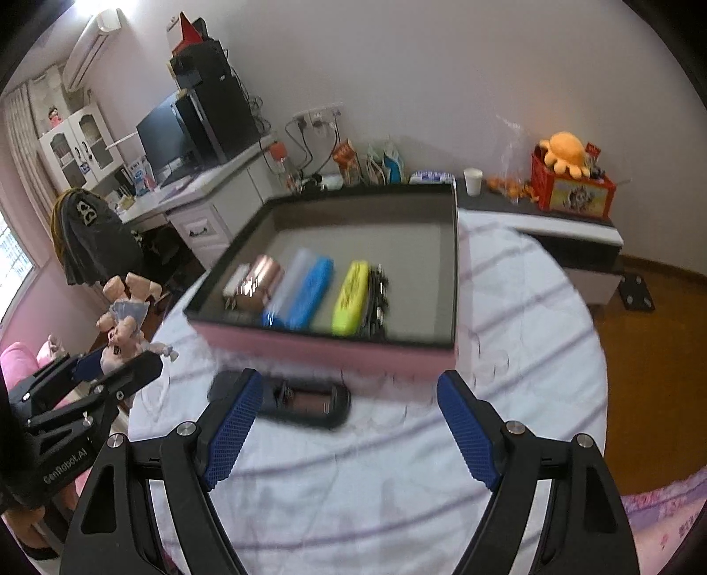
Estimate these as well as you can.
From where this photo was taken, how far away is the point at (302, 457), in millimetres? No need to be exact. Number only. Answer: 194
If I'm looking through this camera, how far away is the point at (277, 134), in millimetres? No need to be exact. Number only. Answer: 1091
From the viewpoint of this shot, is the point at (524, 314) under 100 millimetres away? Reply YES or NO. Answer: NO.
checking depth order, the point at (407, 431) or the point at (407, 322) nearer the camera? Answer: point at (407, 431)
